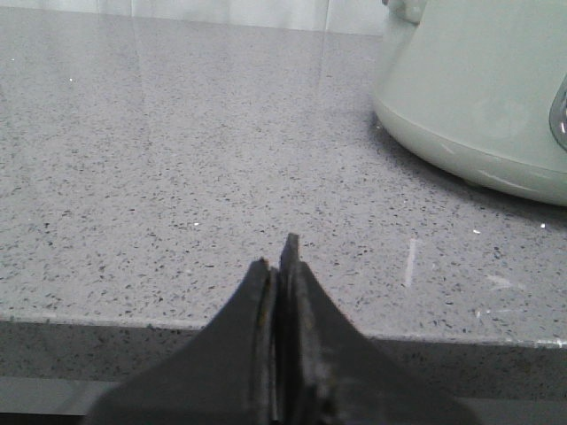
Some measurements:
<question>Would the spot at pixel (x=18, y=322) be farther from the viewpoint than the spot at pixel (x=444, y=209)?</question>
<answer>no</answer>
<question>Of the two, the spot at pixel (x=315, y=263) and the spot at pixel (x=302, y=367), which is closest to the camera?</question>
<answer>the spot at pixel (x=302, y=367)</answer>
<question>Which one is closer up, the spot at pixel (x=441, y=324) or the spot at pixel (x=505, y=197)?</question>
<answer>the spot at pixel (x=441, y=324)</answer>
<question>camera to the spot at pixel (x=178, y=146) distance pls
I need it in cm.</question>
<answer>32.1 cm</answer>
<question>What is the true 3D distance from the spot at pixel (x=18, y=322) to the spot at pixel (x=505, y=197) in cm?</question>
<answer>28.0 cm</answer>
